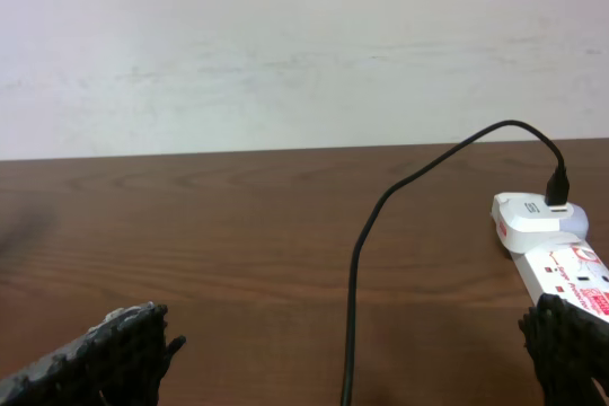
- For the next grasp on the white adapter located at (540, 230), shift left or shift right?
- right
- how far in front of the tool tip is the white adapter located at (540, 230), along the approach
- roughly 7.9 in
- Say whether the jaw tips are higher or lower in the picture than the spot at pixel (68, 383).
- higher
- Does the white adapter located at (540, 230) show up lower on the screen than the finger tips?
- no
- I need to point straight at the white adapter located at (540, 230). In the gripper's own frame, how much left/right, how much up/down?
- right: 6.7 in and down: 3.2 in
